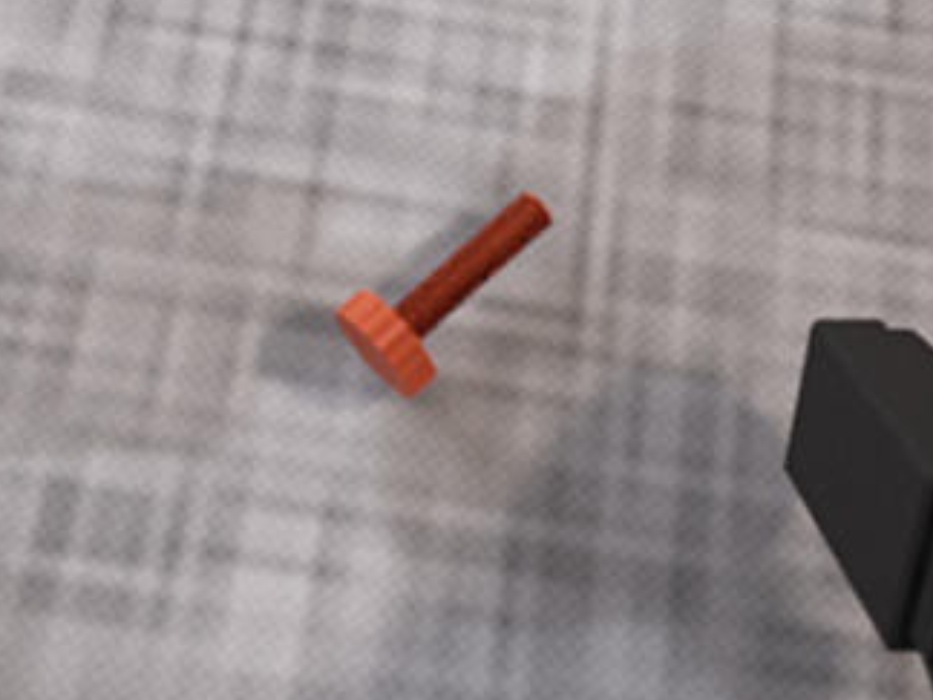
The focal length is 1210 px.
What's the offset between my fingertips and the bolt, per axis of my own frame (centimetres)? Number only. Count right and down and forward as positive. (+1.3, -0.6, +0.9)
